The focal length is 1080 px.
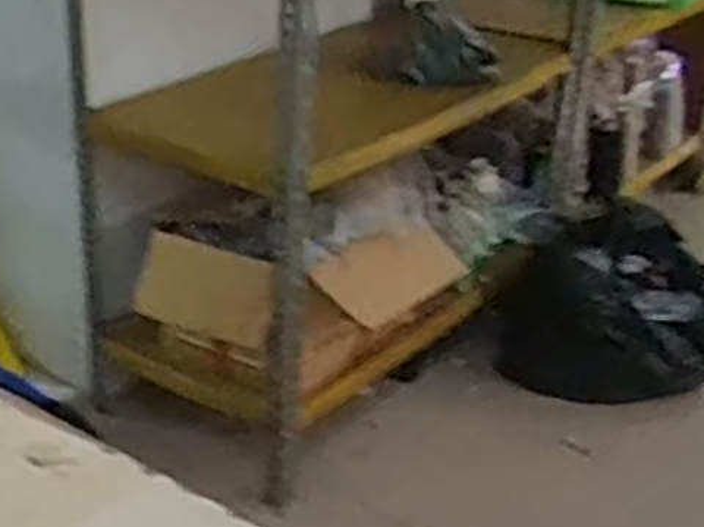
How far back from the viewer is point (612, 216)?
2492mm

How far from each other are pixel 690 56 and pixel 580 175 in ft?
1.455

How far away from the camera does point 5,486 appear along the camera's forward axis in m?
0.761

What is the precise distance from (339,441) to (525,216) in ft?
2.239

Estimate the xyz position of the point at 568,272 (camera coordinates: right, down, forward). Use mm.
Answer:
(439, 20, 2257)

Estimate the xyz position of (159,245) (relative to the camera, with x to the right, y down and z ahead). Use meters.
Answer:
(-0.347, -0.032, 1.940)

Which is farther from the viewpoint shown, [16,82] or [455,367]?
[455,367]

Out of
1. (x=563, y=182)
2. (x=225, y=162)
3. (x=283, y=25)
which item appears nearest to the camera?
(x=283, y=25)

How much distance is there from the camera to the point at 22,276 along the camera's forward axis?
2190mm

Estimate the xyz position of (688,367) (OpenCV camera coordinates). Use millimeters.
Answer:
(634, 199, 2099)

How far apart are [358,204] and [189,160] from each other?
1.387 feet

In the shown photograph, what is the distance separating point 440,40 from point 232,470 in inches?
35.31

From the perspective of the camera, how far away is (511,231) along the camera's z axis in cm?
232.9

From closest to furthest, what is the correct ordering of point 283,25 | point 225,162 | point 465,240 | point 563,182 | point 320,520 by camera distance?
point 283,25
point 225,162
point 320,520
point 465,240
point 563,182

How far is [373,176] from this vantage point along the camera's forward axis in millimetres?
2072

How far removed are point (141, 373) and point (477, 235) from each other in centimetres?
72.7

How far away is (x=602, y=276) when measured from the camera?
2.201m

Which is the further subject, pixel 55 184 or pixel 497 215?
pixel 497 215

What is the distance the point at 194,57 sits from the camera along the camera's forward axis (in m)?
1.804

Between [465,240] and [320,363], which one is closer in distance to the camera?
[320,363]

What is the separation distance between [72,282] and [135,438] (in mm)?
343

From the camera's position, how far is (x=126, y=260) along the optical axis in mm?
2009

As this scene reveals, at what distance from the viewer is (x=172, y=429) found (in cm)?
207.5
